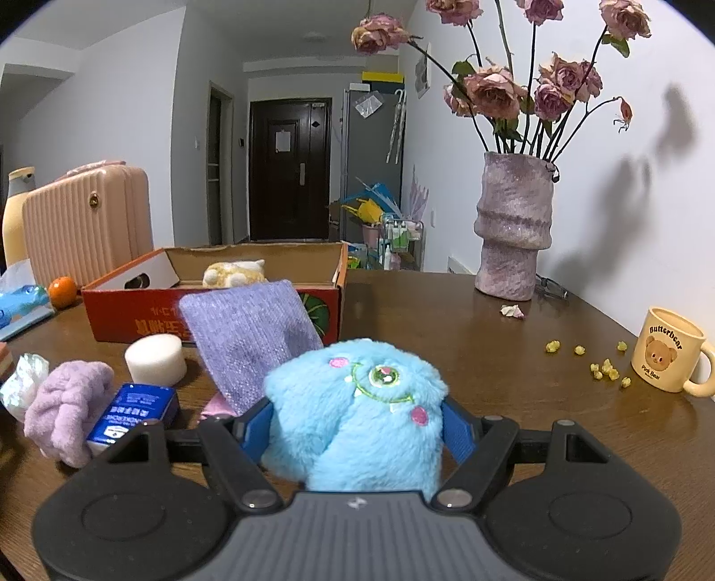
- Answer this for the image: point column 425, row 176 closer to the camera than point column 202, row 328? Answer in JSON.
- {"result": false}
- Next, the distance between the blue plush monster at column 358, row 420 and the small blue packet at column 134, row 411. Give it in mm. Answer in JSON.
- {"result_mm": 183}
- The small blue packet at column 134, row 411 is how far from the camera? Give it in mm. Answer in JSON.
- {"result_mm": 197}
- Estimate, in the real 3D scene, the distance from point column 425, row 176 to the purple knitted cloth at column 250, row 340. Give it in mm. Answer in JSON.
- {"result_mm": 2075}
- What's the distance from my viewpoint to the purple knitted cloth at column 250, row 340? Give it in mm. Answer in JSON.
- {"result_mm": 203}
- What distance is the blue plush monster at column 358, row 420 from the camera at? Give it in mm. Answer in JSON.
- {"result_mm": 120}
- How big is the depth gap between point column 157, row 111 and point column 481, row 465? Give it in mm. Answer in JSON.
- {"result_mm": 1951}
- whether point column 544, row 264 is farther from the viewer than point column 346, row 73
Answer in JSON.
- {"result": false}
